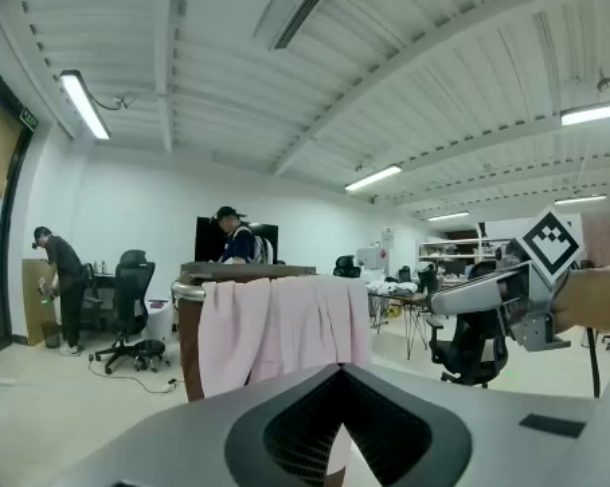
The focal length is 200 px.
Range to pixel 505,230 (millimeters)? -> 4311 mm
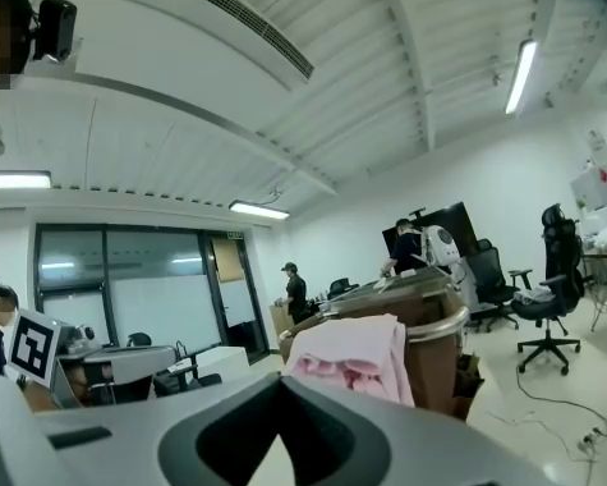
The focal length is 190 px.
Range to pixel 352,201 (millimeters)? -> 3639 mm
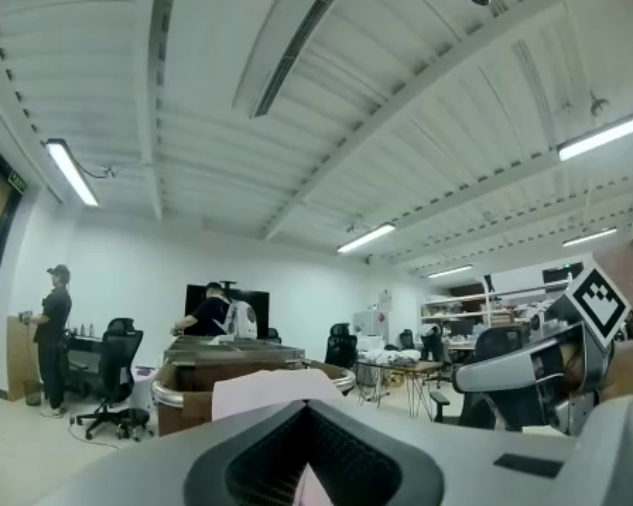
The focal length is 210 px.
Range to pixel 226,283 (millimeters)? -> 2988 mm
